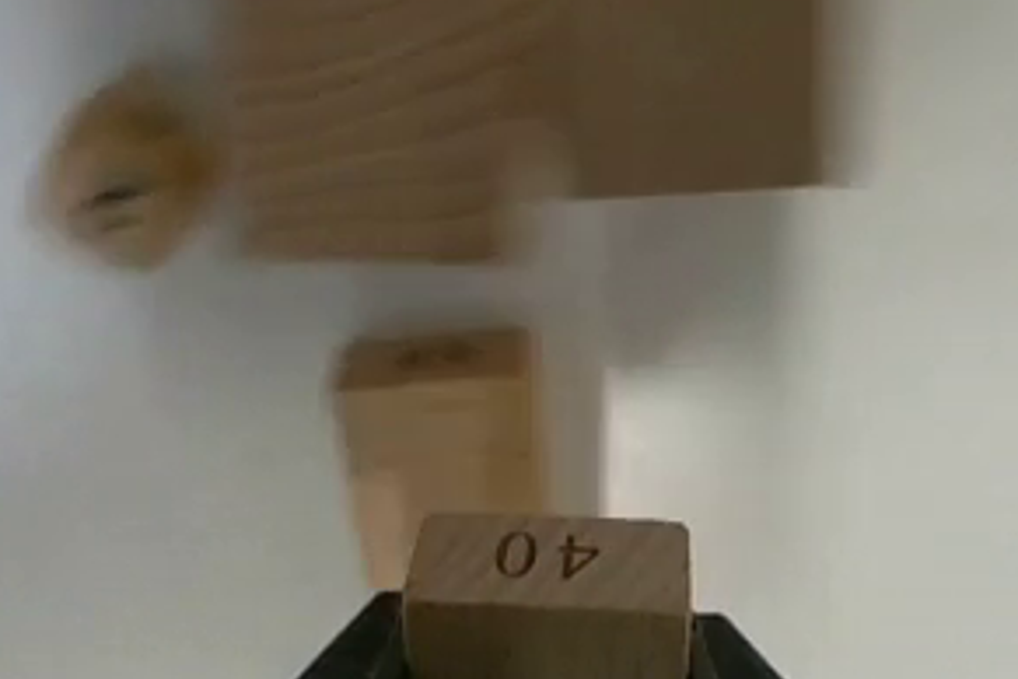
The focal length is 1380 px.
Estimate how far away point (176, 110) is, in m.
0.159
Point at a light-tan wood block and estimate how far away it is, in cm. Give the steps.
Pixel: (376, 50)
Opposite edges: (226, 87), (534, 95)
Size in pixels = sqrt((534 - 226)^2 + (95 - 87)^2) = 308 px
True size: about 2.9 cm
Depth = focal length * true size / size in pixels = 1380 * 2.9 / 308 = 13.0 cm
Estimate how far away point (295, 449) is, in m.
0.181
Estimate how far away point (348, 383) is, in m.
0.169
